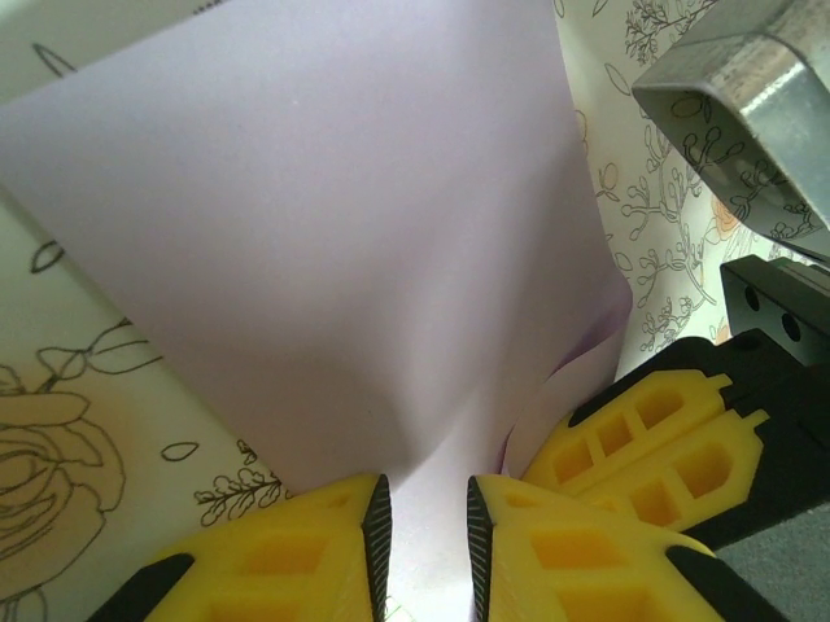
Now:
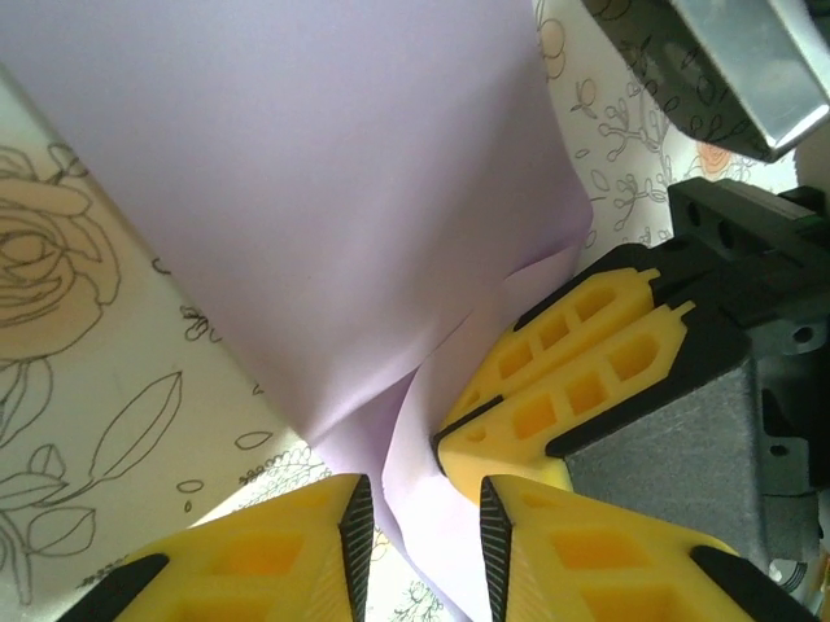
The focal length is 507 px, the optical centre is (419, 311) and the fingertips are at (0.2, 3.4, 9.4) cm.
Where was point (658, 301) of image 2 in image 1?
[727, 408]
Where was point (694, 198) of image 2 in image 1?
[750, 282]
